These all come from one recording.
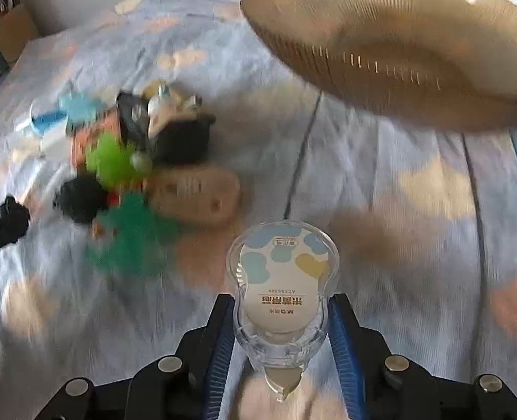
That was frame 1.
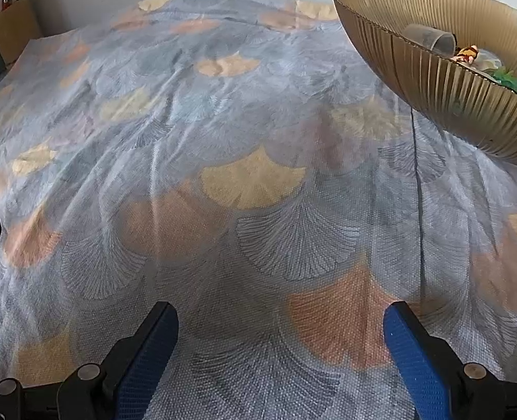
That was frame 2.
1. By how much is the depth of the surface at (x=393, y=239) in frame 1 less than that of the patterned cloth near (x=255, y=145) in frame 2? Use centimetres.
3.3 centimeters.
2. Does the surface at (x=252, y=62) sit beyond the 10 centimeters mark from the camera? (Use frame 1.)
Yes.
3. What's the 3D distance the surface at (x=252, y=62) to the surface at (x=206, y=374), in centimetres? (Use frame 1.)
Roughly 25.3 centimeters.
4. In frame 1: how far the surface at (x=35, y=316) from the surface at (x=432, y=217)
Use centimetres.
Roughly 24.0 centimeters.
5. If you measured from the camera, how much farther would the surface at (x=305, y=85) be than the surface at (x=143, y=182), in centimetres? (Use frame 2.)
Roughly 4.3 centimeters.
